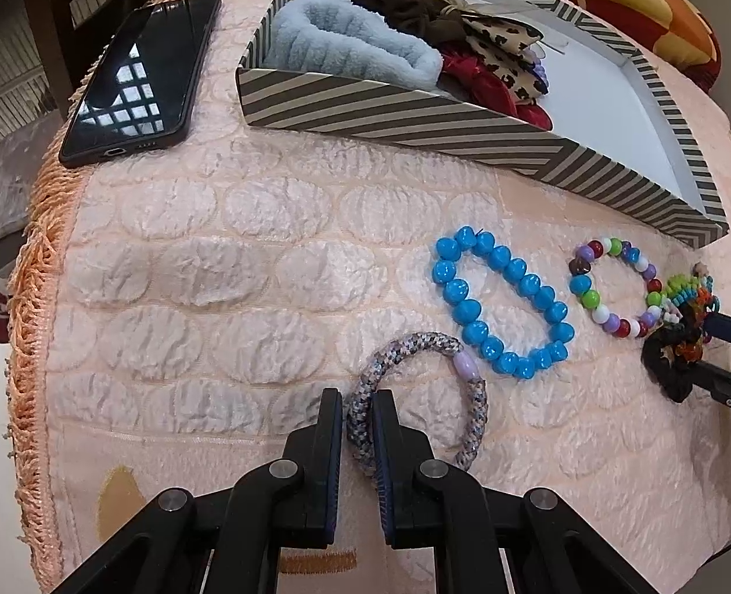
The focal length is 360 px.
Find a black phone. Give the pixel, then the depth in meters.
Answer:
(139, 76), 0.144 meters

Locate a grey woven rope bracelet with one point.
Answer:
(477, 409)

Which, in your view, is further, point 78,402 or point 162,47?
point 162,47

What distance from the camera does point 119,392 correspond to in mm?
108

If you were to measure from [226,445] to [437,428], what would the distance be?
77mm

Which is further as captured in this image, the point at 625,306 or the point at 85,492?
the point at 625,306

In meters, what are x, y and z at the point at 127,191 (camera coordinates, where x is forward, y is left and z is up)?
(0.130, 0.106, 0.049)

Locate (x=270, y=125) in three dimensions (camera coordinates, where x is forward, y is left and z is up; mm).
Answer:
(148, 43, 80)

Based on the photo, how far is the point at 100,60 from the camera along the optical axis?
0.144 metres

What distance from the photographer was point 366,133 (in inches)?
5.94

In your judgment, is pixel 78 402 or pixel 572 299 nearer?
pixel 78 402

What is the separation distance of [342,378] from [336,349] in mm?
11

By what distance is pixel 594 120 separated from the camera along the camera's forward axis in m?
0.200

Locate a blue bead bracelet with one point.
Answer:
(499, 303)

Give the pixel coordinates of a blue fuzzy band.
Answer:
(348,42)

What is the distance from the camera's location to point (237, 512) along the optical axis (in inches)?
2.53

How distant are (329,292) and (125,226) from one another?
0.307ft

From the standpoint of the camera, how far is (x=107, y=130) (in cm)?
13.2

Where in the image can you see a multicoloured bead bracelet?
(618,285)

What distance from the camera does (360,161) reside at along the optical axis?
152 mm

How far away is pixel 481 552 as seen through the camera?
5.1cm

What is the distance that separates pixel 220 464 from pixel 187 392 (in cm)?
2.9
